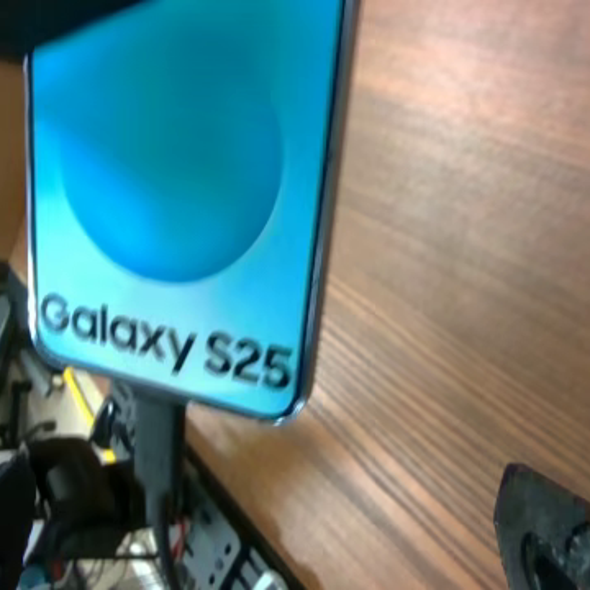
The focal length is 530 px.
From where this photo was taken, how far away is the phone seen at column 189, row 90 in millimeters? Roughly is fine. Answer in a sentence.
That's 102 millimeters.

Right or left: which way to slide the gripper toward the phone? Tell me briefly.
My answer: left.

